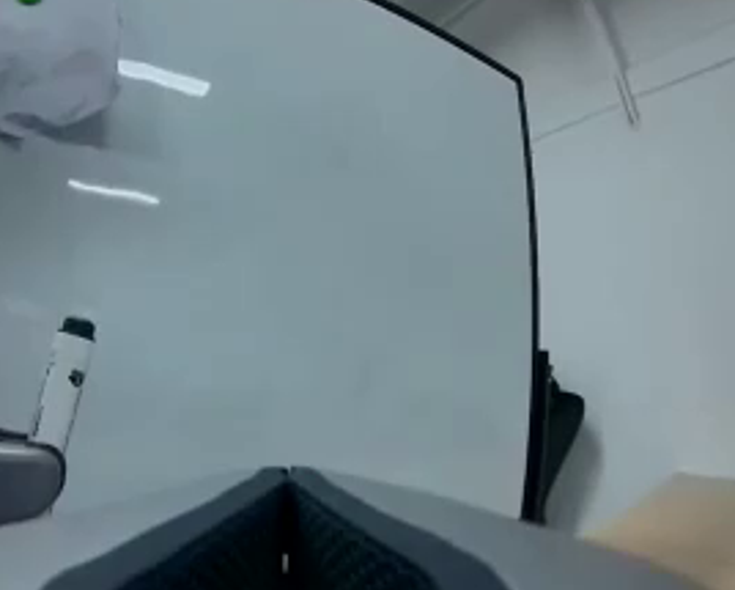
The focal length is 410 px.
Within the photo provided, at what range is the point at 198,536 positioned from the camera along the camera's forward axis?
0.063m

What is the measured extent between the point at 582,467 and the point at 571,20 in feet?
6.553

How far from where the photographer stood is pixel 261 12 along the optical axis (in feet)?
1.635

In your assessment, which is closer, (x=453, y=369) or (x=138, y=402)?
(x=138, y=402)

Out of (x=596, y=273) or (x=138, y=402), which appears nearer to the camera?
(x=138, y=402)

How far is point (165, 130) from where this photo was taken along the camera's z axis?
0.415 metres

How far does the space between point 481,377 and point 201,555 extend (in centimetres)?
66.1

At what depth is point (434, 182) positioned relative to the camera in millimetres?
656

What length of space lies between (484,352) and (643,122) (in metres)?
1.460

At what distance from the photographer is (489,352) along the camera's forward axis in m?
0.699

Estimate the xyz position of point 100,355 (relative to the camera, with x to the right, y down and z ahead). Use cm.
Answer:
(-26.8, 6.6, 36.3)

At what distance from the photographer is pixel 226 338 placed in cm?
44.4

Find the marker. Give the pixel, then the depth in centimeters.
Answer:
(64,380), 13.0 centimeters

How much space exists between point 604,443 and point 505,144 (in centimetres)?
124.0

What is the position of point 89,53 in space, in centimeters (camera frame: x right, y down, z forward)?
(-28.9, -26.1, 33.5)

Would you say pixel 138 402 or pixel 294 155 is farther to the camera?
pixel 294 155

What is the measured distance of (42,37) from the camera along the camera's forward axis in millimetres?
323

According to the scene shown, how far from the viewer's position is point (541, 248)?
183.4cm
